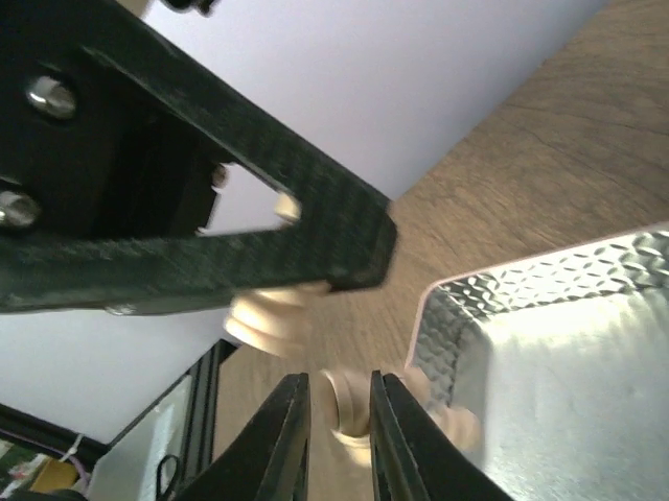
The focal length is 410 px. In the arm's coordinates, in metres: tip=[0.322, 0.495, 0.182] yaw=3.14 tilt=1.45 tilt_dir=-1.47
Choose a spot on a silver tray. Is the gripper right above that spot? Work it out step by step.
Silver tray: pixel (549, 344)
Where the gripper would land: (339, 397)
Error right in the picture: about 0.030 m
Error up in the picture: about 0.106 m
Picture right, in the arm's axes = (cos(yaw), sin(yaw)) = (cos(3.14), sin(3.14)) = (-1.000, 0.002)
Picture up, in the arm's axes = (-sin(yaw), cos(yaw)) = (-0.002, -1.000)
Move = error right * picture right + error up * picture up = 0.030 * (-1.000, 0.002) + 0.106 * (-0.002, -1.000) = (-0.030, -0.106) m
Goal = tip + move = (0.322, 0.495) + (-0.030, -0.106) = (0.292, 0.389) m
Distance to move = sqrt((-0.030)^2 + (-0.106)^2) = 0.110 m
Lined up (within 0.02 m)? 0.110 >= 0.02, so no
